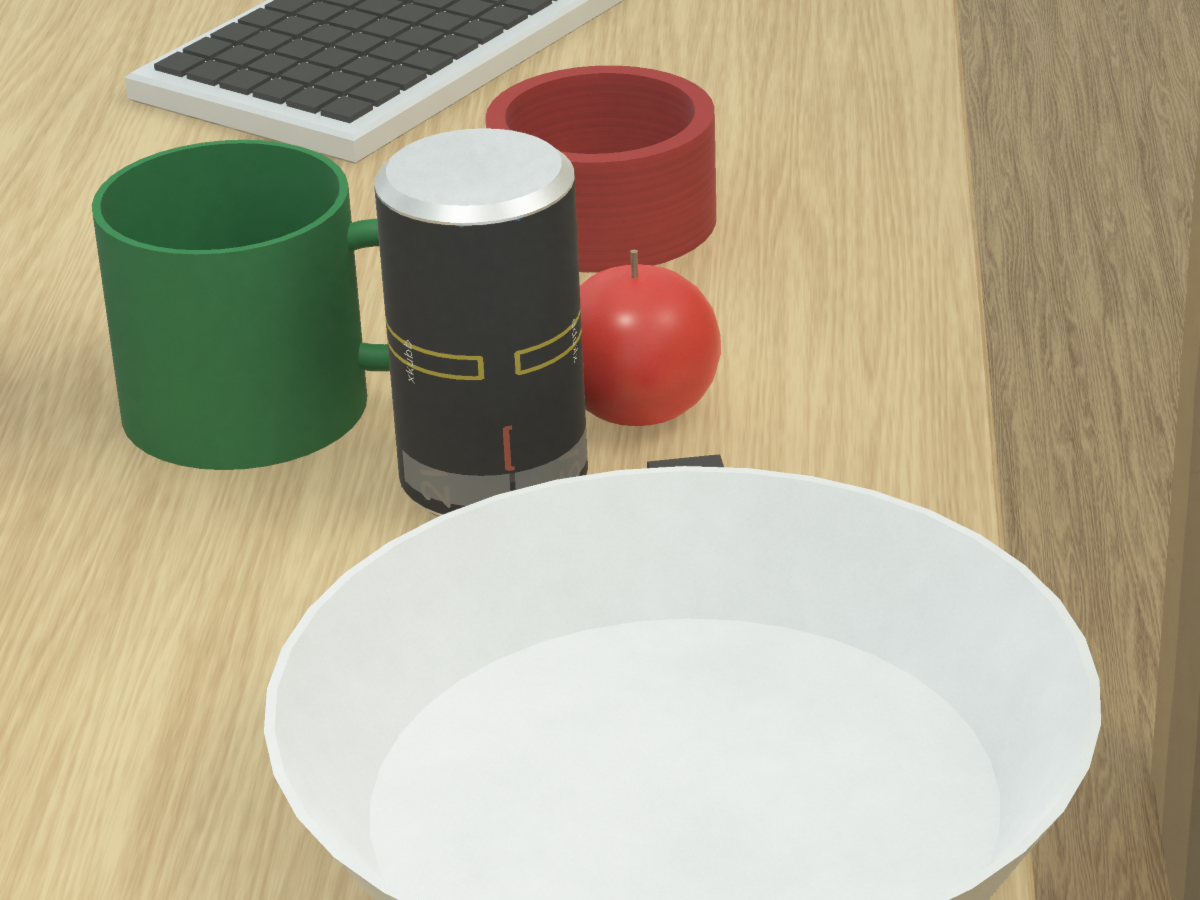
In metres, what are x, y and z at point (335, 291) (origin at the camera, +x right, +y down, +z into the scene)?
(-0.093, -0.056, 1.048)

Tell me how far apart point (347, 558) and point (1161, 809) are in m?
1.427

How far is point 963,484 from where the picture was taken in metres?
1.032

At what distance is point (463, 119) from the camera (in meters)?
1.302

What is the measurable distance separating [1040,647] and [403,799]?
19.4 cm

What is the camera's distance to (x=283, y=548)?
1013 millimetres

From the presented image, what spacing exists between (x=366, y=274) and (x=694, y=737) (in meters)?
0.339

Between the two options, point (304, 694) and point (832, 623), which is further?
point (832, 623)

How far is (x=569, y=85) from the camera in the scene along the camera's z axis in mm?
1222

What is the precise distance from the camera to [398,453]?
40.48 inches

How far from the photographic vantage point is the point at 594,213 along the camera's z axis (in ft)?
3.811

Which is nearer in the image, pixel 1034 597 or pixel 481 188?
pixel 1034 597

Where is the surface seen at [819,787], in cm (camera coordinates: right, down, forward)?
(6.5, 10.0, 88.3)

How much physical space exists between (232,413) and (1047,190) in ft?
7.617

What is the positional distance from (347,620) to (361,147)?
0.400 meters

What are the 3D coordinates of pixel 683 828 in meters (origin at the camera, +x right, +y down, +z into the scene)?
(0.024, 0.110, 0.869)

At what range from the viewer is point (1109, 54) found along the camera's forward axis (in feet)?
11.711

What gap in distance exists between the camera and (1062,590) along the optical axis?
260.4 centimetres

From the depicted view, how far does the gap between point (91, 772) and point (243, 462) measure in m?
0.177

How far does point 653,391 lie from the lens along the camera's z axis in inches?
41.10

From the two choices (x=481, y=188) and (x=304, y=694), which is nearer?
(x=304, y=694)
